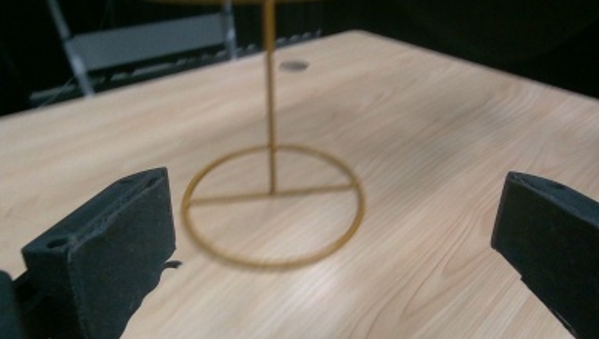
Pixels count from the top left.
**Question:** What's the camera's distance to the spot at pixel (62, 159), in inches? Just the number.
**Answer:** 13.7

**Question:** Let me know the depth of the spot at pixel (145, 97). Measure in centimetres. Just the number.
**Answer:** 46.9

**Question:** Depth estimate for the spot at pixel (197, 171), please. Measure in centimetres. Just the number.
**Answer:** 33.2

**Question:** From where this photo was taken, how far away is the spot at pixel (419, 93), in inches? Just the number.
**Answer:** 19.0

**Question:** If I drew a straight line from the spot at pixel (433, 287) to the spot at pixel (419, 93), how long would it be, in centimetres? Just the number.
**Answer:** 33.0

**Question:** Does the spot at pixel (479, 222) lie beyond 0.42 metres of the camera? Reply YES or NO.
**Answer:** NO

